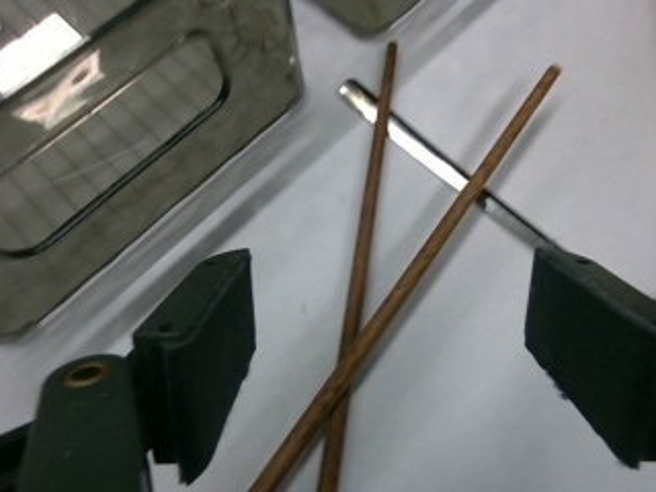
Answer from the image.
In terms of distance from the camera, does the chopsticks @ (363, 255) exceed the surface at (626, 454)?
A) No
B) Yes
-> B)
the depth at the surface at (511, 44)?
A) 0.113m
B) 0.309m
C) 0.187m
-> C)
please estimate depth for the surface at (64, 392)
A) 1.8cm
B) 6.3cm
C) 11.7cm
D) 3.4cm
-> B)
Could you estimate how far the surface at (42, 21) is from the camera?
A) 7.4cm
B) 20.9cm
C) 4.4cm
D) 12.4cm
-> B)
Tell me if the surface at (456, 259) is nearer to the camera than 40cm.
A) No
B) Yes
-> B)
